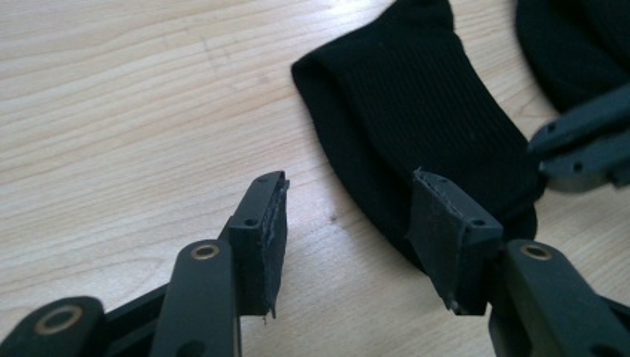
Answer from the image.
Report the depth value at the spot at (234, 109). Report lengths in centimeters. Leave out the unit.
15.4
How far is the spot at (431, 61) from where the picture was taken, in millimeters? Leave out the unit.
157
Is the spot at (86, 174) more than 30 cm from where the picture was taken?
no
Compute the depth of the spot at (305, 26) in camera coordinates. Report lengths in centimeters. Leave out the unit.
18.5
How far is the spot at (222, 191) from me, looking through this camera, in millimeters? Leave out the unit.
135
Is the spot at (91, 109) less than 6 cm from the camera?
no
